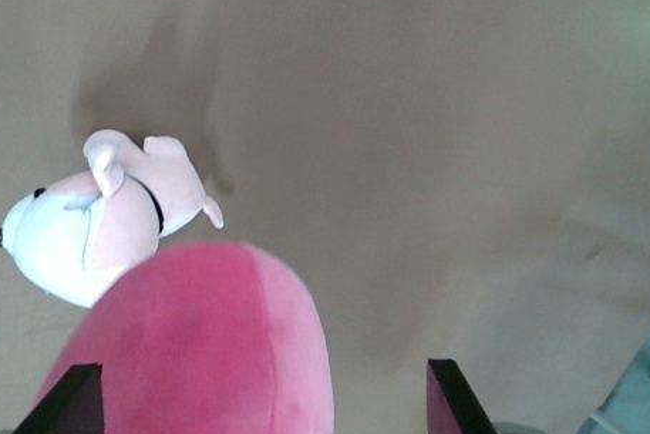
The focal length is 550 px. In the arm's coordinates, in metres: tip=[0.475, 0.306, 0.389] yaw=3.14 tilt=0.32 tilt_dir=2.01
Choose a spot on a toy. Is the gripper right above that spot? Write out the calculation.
Toy: at (199, 396)
Spot straight below the gripper: (226, 69)
Error right in the image: about -0.022 m
Error up in the image: about -0.038 m
Image right, in the arm's axes = (cos(yaw), sin(yaw)) = (cos(3.14), sin(3.14)) = (-1.000, 0.002)
Image up, in the arm's axes = (-sin(yaw), cos(yaw)) = (-0.002, -1.000)
Move = error right * image right + error up * image up = -0.022 * (-1.000, 0.002) + (-0.038) * (-0.002, -1.000) = (0.022, 0.038) m
Target = tip + move = (0.475, 0.306) + (0.022, 0.038) = (0.497, 0.344) m
Length of the move = sqrt(0.022^2 + 0.038^2) = 0.044 m
Lined up (within 0.02 m)? 0.044 >= 0.02, so no
